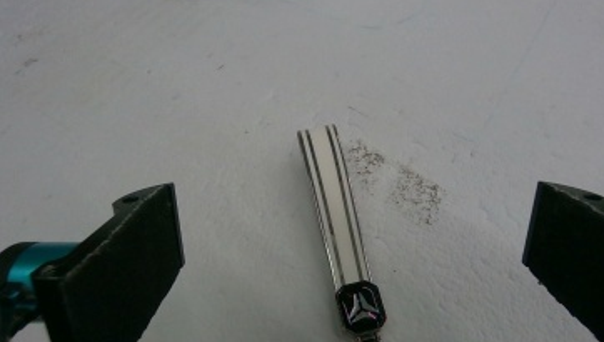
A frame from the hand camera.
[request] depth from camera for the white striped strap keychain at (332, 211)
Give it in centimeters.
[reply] 14.4 centimeters from the camera.
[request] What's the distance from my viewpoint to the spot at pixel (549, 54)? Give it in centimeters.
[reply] 20.4 centimeters.
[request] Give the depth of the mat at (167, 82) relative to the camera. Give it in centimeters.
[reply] 21.3 centimeters or so.
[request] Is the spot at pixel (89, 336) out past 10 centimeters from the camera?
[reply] nope
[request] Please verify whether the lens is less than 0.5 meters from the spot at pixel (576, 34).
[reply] yep
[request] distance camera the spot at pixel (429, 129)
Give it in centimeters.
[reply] Maybe 18.0 centimeters.
